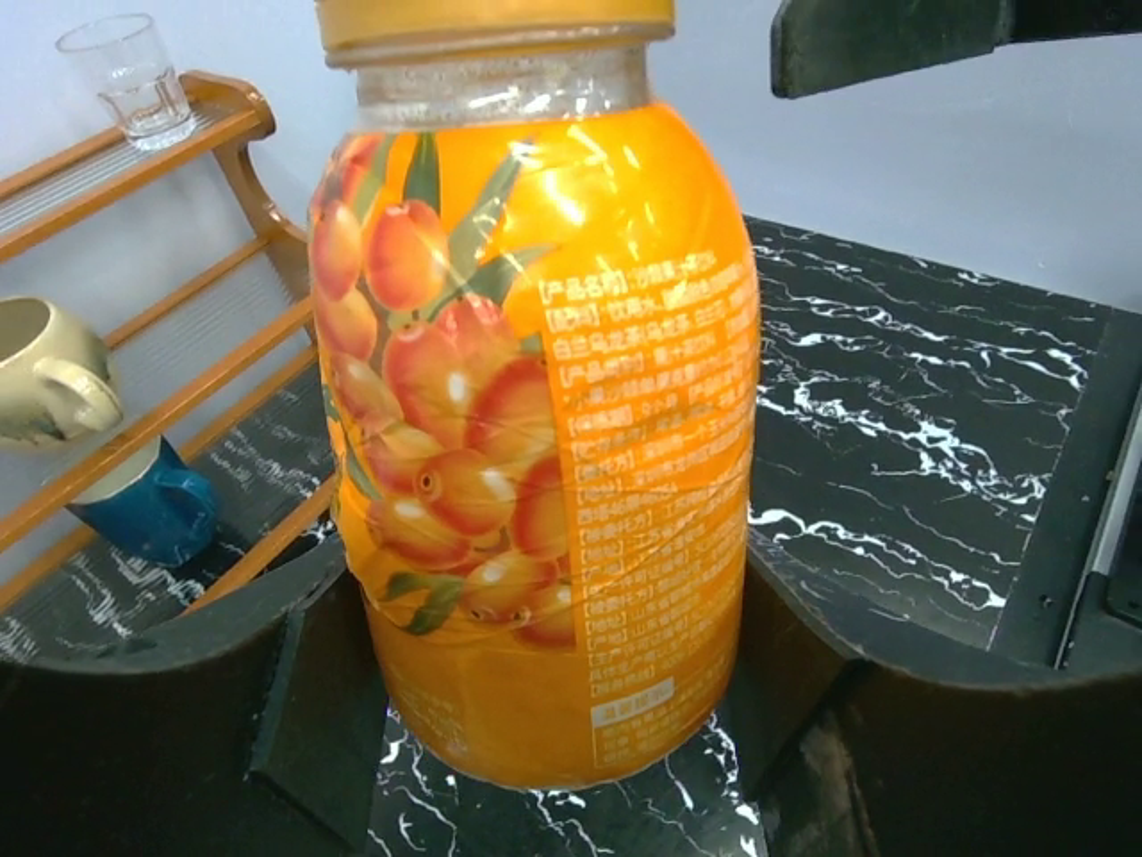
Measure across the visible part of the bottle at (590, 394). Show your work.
Real size ≈ 5.4 cm
Opposite edges: (325, 394), (753, 394)
Apparent size = 753 - 325 = 428 px
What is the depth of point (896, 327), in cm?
69.7
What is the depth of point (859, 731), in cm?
7.5
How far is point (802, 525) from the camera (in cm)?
56.0
